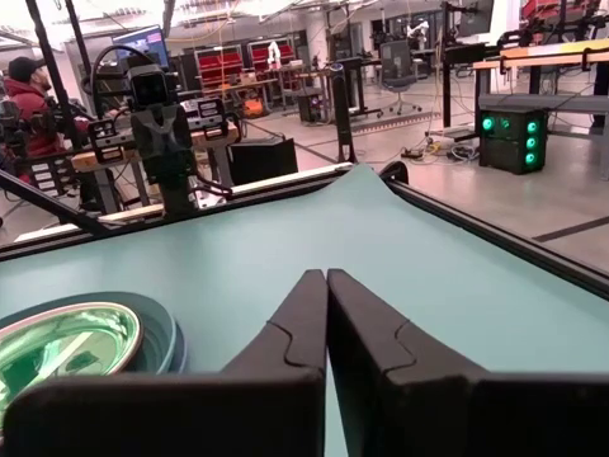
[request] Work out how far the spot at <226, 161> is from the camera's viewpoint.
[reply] The depth is 198.5 centimeters.
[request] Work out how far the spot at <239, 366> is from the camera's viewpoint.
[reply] The depth is 6.0 centimeters.
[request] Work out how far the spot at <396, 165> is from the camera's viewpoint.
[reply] The depth is 78.4 centimeters.
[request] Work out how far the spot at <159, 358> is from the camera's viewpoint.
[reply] The depth is 33.7 centimeters.
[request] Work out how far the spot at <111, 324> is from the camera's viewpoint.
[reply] The depth is 38.3 centimeters.
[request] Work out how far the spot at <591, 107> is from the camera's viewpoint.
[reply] The depth is 302.2 centimeters.
